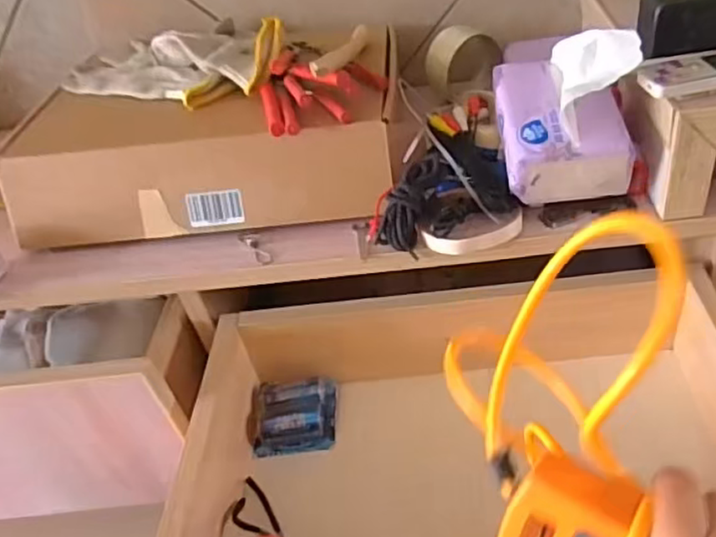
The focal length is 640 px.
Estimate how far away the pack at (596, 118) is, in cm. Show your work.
Edges: (569, 36), (568, 202)
Physical size ~ 14.4 cm
Size in the image = sqrt((569 - 568)**2 + (202 - 36)**2) = 166 px
Distance = focal length * physical size / size in the image = 640 * 14.4 / 166 = 55.5 cm
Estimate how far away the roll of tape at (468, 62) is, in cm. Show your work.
Edges: (424, 62), (501, 62)
Physical size ~ 8.9 cm
Size in the image = 501 - 424 = 77 px
Distance = focal length * physical size / size in the image = 640 * 8.9 / 77 = 74.0 cm
